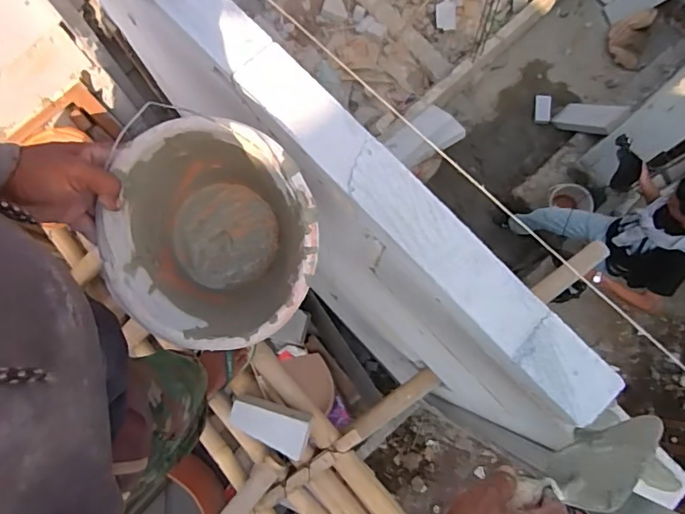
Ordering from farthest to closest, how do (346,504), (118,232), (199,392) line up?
(346,504) → (199,392) → (118,232)

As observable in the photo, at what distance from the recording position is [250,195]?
0.749 m

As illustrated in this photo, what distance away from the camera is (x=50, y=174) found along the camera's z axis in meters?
0.480

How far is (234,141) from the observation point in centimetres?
59.7

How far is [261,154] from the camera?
561 millimetres

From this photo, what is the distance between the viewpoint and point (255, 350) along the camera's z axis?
141.6 centimetres

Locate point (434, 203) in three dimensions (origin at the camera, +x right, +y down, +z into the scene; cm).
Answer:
(11.3, -6.6, 62.0)

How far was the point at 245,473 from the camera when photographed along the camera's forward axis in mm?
1309

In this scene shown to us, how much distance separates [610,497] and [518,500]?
0.102m

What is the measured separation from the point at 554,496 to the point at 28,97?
1.319m

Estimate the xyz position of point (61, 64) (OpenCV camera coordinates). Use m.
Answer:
(-0.669, -0.458, 1.199)

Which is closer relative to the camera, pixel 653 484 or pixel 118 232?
pixel 118 232

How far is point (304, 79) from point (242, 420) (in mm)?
927

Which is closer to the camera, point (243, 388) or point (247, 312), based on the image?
point (247, 312)

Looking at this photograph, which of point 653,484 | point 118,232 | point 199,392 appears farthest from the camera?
point 199,392

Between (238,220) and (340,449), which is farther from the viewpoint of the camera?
(340,449)

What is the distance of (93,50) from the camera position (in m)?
1.186

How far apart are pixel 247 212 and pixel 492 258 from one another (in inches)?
14.11

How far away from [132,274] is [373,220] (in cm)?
29.3

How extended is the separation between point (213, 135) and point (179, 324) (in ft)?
0.740

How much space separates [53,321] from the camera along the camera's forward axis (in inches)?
13.61

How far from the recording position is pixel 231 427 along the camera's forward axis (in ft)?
4.319

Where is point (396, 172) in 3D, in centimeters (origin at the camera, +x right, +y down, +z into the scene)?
(6.7, -10.5, 62.8)
